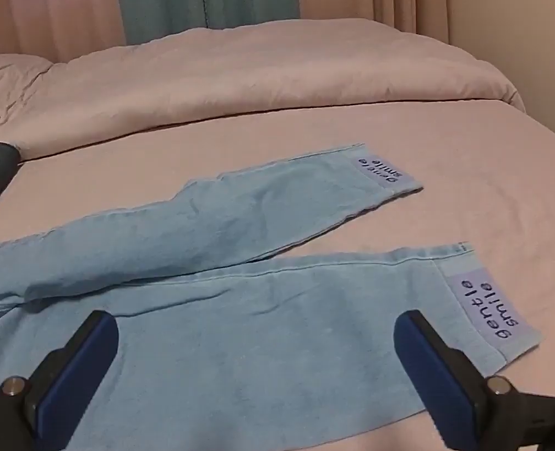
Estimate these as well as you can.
(1) What's the depth to the spot at pixel <486, 284>? Give it in cm.
Solution: roughly 26.4 cm
(2) What's the depth to the spot at pixel <215, 0>? Give it in cm.
Solution: roughly 109.4 cm
(3) What's the depth to the spot at pixel <211, 286>? Give it in cm.
Solution: roughly 29.2 cm
(4) What's the depth to the spot at pixel <352, 268>? Give it in cm.
Solution: roughly 29.8 cm
(5) What's the depth to the spot at pixel <374, 413>? Give it in cm.
Solution: roughly 19.2 cm
(6) What's the depth to the spot at pixel <381, 12>? Give it in cm.
Solution: roughly 120.9 cm
(7) From the spot at pixel <211, 286>, how far is the spot at pixel <486, 284>? Give it in cm.
Solution: roughly 25.1 cm
